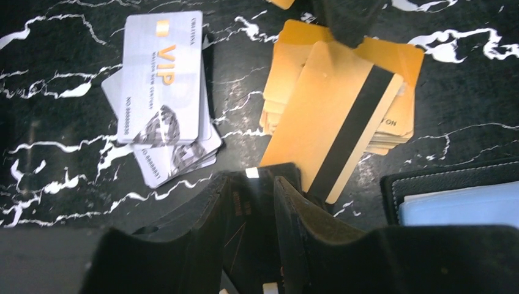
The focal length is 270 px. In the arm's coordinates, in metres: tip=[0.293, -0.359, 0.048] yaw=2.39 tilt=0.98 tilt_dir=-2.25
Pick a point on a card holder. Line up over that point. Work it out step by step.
Card holder: pixel (498, 171)
Spot straight below the gripper: (253, 180)
Error right in the image ≈ 0.147 m
Error up in the image ≈ 0.006 m
Image right, in the arm's axes = (cos(yaw), sin(yaw)) = (cos(2.39), sin(2.39)) = (-0.731, 0.683)
Image up, in the arm's axes = (-sin(yaw), cos(yaw)) = (-0.683, -0.731)
Move = error right * image right + error up * image up = 0.147 * (-0.731, 0.683) + 0.006 * (-0.683, -0.731) = (-0.112, 0.096) m
Target = tip + move = (0.293, -0.359) + (-0.112, 0.096) = (0.181, -0.263) m
Distance to move = sqrt((-0.112)^2 + 0.096^2) = 0.148 m
Already lined up (within 0.02 m)? 0.148 >= 0.02, so no
